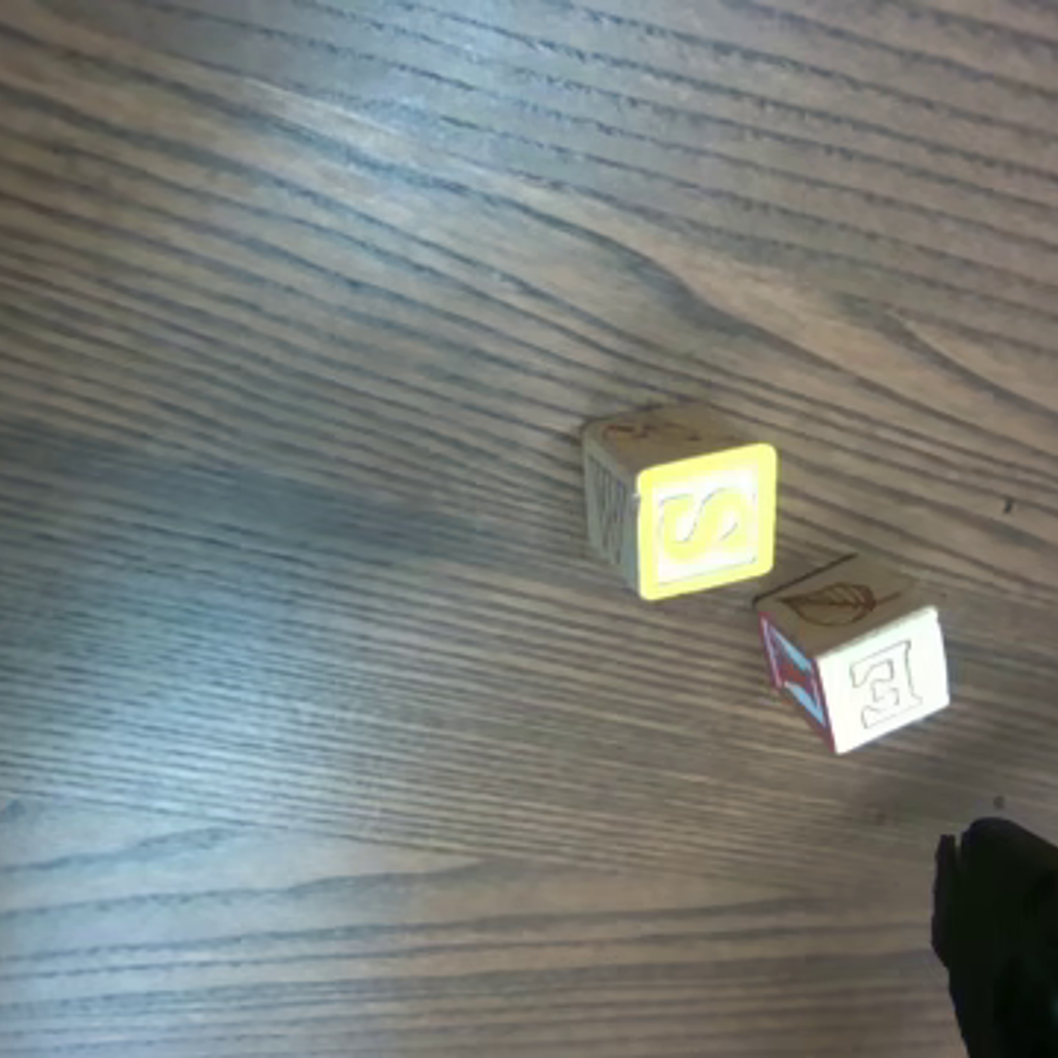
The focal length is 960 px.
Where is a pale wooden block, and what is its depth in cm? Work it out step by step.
Pixel: (850, 621)
Endpoints: (822, 570), (890, 730)
Size in pixels = √((890 − 822)² + (730 − 570)²) = 174 px
Real size ≈ 4.1 cm
Depth = focal length × real size / size in pixels = 960 × 4.1 / 174 = 22.6 cm
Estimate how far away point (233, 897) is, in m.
0.243
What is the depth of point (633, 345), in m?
0.206
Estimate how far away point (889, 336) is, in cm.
21.8
